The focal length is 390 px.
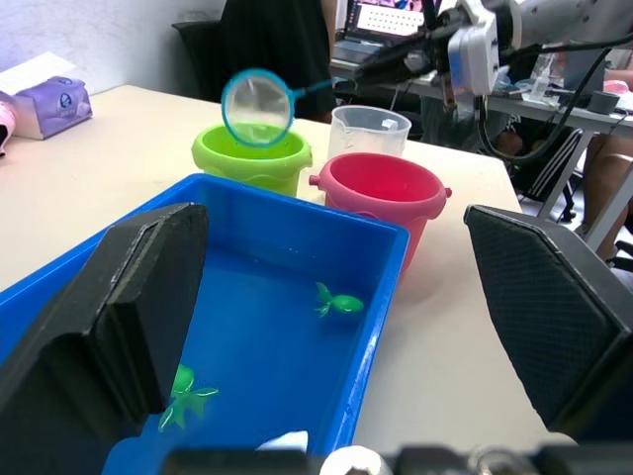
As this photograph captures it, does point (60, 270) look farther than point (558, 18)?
No

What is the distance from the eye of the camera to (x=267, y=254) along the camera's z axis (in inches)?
13.08

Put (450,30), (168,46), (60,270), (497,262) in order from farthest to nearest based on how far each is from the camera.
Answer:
(168,46) > (450,30) > (60,270) > (497,262)

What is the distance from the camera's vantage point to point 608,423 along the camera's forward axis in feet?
0.193

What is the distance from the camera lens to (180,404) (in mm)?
216

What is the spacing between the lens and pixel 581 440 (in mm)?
64

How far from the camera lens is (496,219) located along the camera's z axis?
8.4 cm

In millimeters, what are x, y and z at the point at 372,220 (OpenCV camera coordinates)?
(44, -14, 297)

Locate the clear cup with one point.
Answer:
[369,130]

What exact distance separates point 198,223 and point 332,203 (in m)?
0.236

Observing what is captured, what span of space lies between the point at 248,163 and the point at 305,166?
0.182 feet

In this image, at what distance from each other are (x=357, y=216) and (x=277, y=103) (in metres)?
0.146

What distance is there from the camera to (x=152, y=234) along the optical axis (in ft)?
0.228

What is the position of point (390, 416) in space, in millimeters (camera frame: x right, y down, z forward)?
(46, 109, 237)

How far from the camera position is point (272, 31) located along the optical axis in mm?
910

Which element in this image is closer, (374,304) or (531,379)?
(531,379)

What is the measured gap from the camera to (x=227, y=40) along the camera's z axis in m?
0.916
